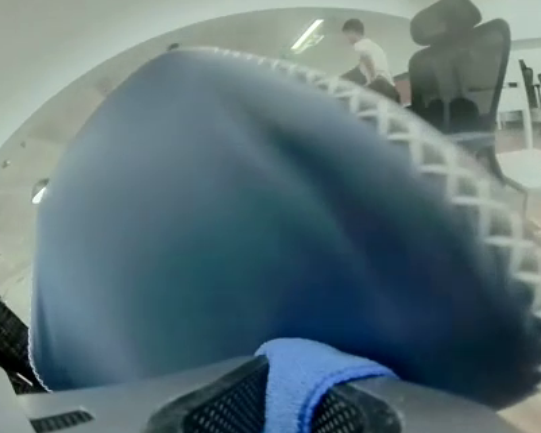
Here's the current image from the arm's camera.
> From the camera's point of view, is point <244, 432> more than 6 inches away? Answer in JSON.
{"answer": false}
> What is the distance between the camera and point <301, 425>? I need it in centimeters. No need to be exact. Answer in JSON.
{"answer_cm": 6}
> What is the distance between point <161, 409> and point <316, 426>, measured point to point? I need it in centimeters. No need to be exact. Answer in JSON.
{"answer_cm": 7}
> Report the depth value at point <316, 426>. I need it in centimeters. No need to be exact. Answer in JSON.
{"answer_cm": 6}
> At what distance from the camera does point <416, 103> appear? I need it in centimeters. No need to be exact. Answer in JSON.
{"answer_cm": 73}
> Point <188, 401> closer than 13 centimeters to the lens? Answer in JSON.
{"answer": true}
